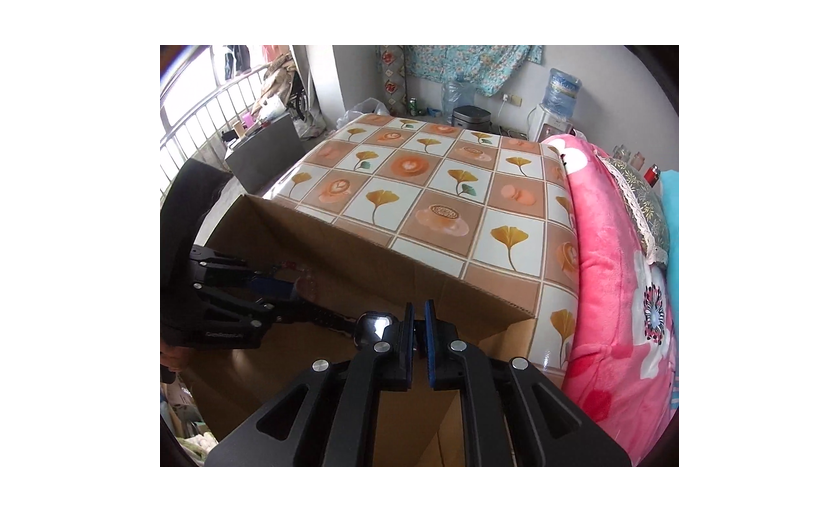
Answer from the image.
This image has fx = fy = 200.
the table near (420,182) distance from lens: 30.8cm
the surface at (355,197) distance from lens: 29.4cm
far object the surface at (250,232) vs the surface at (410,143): The surface at (410,143)
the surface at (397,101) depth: 130.8cm
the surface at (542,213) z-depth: 25.1cm
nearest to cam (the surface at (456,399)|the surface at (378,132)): The surface at (456,399)
